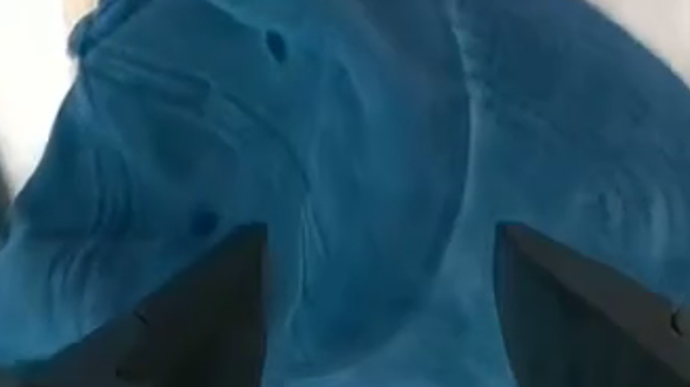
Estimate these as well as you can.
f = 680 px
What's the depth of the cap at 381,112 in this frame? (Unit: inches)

It's roughly 6.0 in from the lens.

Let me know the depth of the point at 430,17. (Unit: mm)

Its depth is about 162 mm.

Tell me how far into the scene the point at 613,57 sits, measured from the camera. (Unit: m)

Maybe 0.168 m.

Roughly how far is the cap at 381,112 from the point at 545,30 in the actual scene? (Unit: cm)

Just about 4.9 cm.

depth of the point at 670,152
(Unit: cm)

The point at 670,152 sits about 16.9 cm away.

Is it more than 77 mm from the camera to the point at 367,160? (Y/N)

Y

